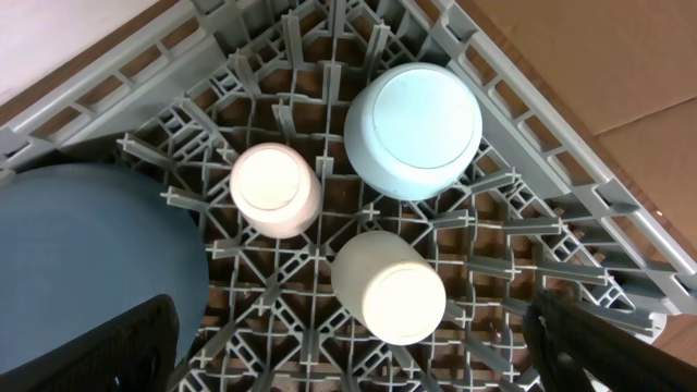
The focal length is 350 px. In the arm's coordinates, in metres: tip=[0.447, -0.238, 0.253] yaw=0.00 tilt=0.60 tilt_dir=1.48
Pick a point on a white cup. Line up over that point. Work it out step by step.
White cup: pixel (386, 282)
Where the gripper would land: (329, 275)
Error right in the picture ≈ 0.035 m
Error up in the picture ≈ 0.001 m
Picture right, in the arm's axes = (cos(yaw), sin(yaw)) = (cos(0.00), sin(0.00)) = (1.000, 0.000)
Picture up, in the arm's axes = (-sin(yaw), cos(yaw)) = (0.000, 1.000)
Move = error right × picture right + error up × picture up = 0.035 × (1.000, 0.000) + 0.001 × (0.000, 1.000) = (0.035, 0.001) m
New position = tip + move = (0.447, -0.238) + (0.035, 0.001) = (0.482, -0.237) m
Length of the move = √(0.035² + 0.001²) = 0.035 m
Lined up already (within 0.02 m)? 0.035 ≥ 0.02, so no
